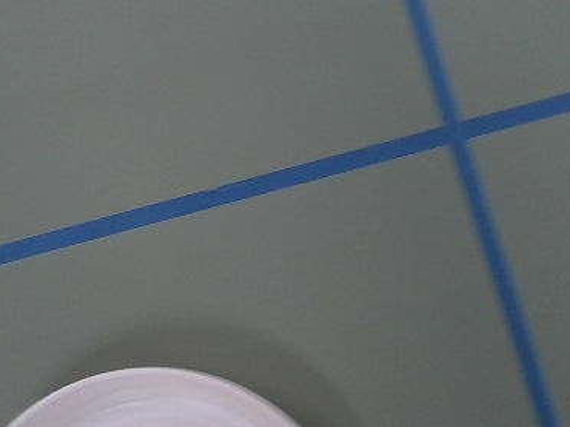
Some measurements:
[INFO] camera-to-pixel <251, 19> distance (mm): 394
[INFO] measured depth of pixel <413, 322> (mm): 380
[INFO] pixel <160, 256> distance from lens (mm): 380
